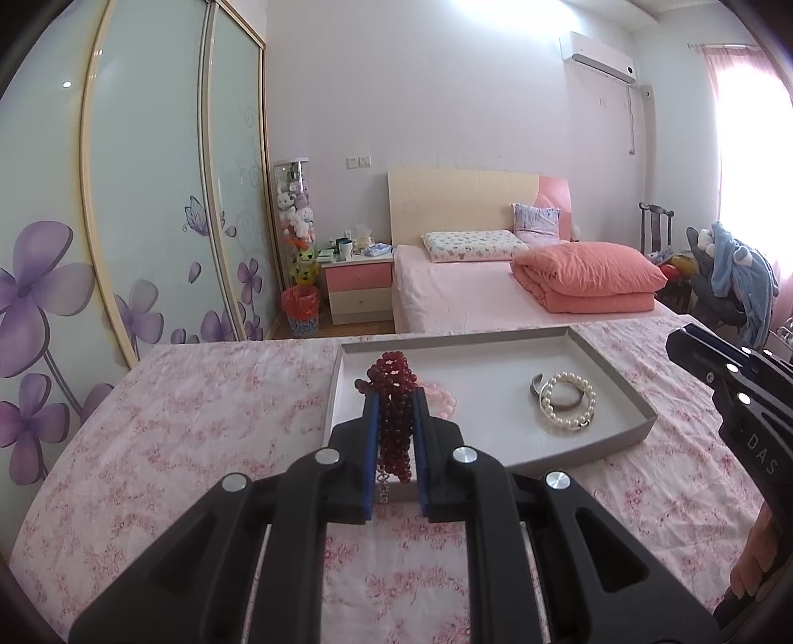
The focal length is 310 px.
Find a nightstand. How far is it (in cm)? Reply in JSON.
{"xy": [359, 283], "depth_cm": 199.9}
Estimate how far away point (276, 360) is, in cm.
41.5
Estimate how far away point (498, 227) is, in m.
2.149
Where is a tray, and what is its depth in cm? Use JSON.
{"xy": [488, 372], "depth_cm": 36.3}
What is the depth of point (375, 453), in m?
0.087
